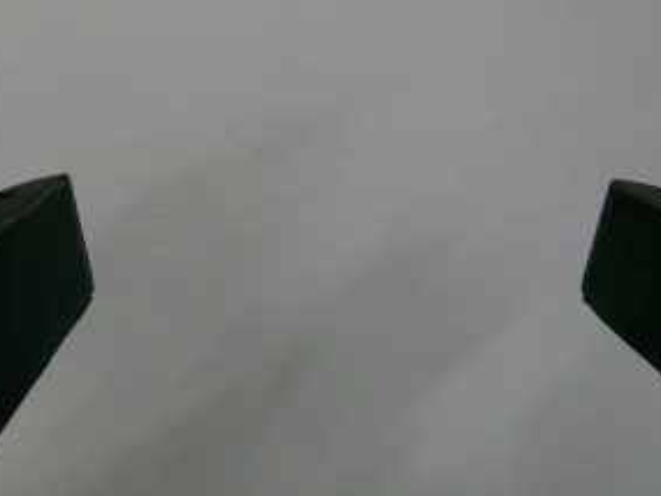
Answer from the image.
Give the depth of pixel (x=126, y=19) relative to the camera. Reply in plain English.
The camera is separated from pixel (x=126, y=19) by 218 mm.

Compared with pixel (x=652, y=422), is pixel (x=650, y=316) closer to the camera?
Yep.

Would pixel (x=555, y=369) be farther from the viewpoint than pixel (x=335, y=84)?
Nope.

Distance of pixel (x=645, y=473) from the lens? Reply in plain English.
Seen from the camera, pixel (x=645, y=473) lies at a depth of 148 mm.

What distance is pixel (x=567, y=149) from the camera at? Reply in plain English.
Relative to the camera, pixel (x=567, y=149) sits at a depth of 200 mm.

